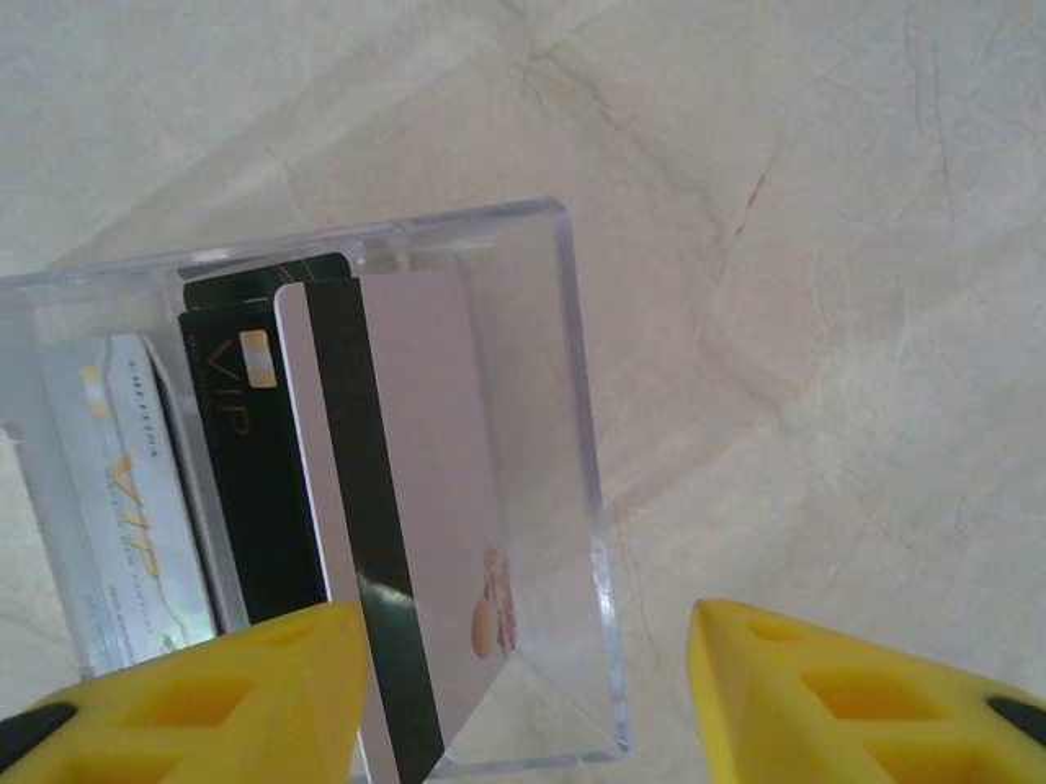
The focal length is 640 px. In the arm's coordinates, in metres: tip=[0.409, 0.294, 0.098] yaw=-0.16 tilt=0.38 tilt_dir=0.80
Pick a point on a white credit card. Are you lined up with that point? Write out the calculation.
White credit card: at (85, 379)
Spot straight below the gripper: (455, 481)
Offset right in the picture ≈ -0.073 m
Offset up in the picture ≈ 0.035 m
Picture right, in the arm's axes = (cos(yaw), sin(yaw)) = (cos(-0.16), sin(-0.16)) = (0.987, -0.159)
Picture up, in the arm's axes = (-sin(yaw), cos(yaw)) = (0.159, 0.987)
Move = offset right × picture right + offset up × picture up = -0.073 × (0.987, -0.159) + 0.035 × (0.159, 0.987) = (-0.066, 0.046) m
Target = tip + move = (0.409, 0.294) + (-0.066, 0.046) = (0.343, 0.340) m
Length of the move = √((-0.066)² + 0.046²) = 0.080 m
Lined up (within 0.02 m)? 0.080 ≥ 0.02, so no
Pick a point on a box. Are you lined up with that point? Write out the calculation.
Box: at (463, 294)
Spot straight below the gripper: (455, 481)
Offset right in the picture ≈ 0.002 m
Offset up in the picture ≈ 0.050 m
Picture right, in the arm's axes = (cos(yaw), sin(yaw)) = (cos(-0.16), sin(-0.16)) = (0.987, -0.159)
Picture up, in the arm's axes = (-sin(yaw), cos(yaw)) = (0.159, 0.987)
Move = offset right × picture right + offset up × picture up = 0.002 × (0.987, -0.159) + 0.050 × (0.159, 0.987) = (0.010, 0.049) m
Target = tip + move = (0.409, 0.294) + (0.010, 0.049) = (0.419, 0.343) m
Length of the move = √(0.010² + 0.049²) = 0.050 m
Lined up (within 0.02 m)? 0.050 ≥ 0.02, so no
